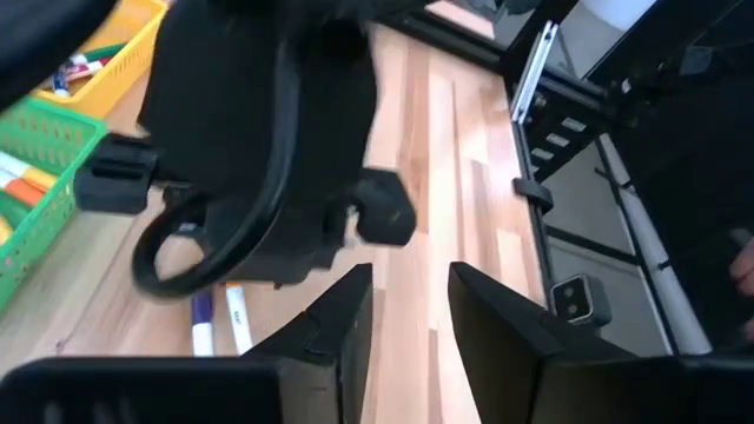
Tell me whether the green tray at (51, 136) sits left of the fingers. Yes.
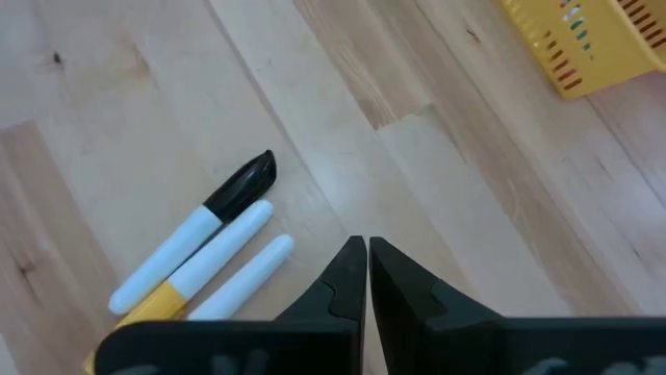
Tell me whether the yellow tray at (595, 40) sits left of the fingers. No.
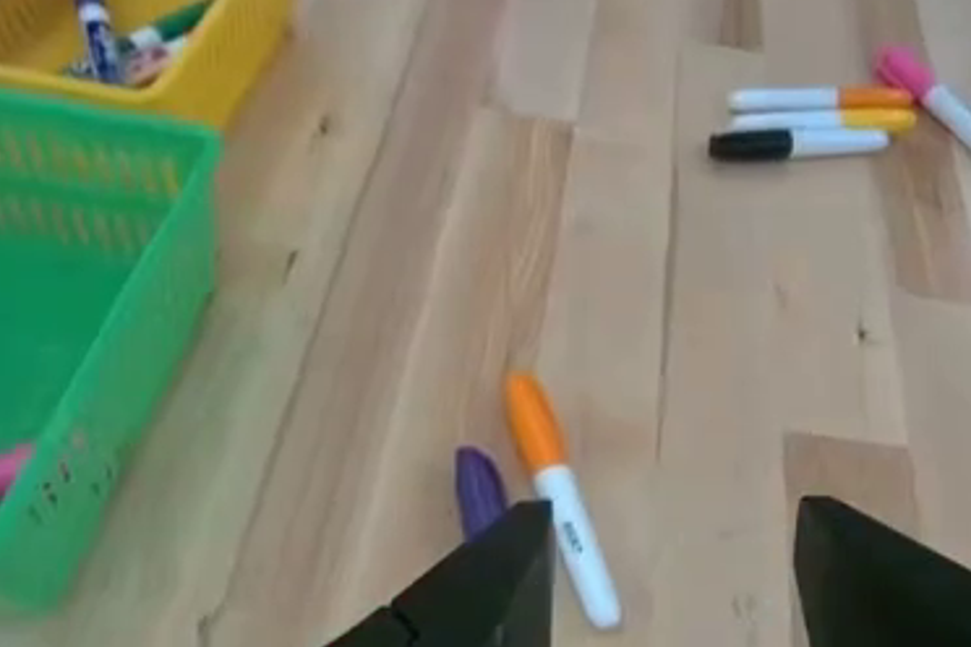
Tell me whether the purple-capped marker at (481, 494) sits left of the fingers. Yes.
